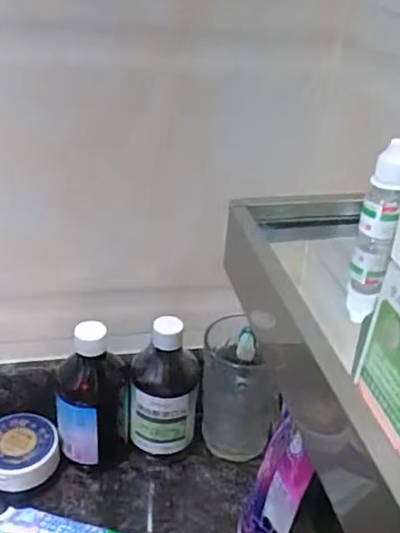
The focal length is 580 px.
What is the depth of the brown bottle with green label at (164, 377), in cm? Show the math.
Opposite edges: (166, 315), (163, 455)
Actual size: about 13.0 cm
Size in the image = sqrt((166 - 163)^2 + (455 - 315)^2) = 140 px
Depth = focal length * actual size / size in the image = 580 * 13.0 / 140 = 53.9 cm
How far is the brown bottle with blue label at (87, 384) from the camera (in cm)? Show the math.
Opposite edges: (91, 320), (91, 467)
Actual size: about 13.1 cm
Size in the image = 467 - 320 = 147 px
Depth = focal length * actual size / size in the image = 580 * 13.1 / 147 = 51.7 cm
